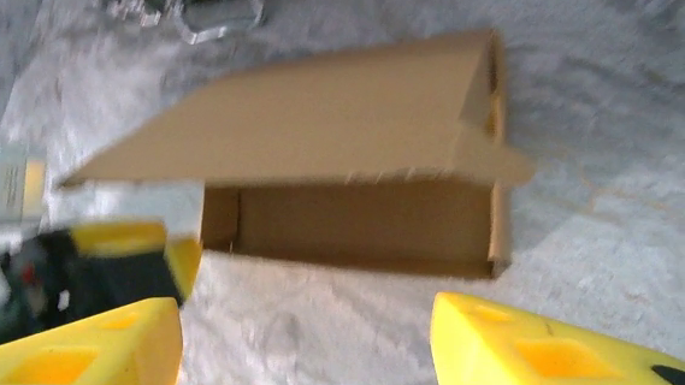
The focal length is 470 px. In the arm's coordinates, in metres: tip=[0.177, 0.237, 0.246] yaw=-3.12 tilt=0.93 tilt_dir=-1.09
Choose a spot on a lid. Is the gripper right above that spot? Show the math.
Lid: at (312, 123)
Where the gripper would land: (505, 315)
Offset right in the picture ≈ -0.052 m
Offset up in the picture ≈ 0.088 m
Picture right, in the arm's axes = (cos(yaw), sin(yaw)) = (cos(-3.12), sin(-3.12)) = (-1.000, -0.022)
Picture up, in the arm's axes = (-sin(yaw), cos(yaw)) = (0.022, -1.000)
Move = offset right × picture right + offset up × picture up = -0.052 × (-1.000, -0.022) + 0.088 × (0.022, -1.000) = (0.054, -0.087) m
Goal = tip + move = (0.177, 0.237) + (0.054, -0.087) = (0.231, 0.150) m
Length of the move = √(0.054² + (-0.087)²) = 0.102 m
Lined up (within 0.02 m)? 0.102 ≥ 0.02, so no
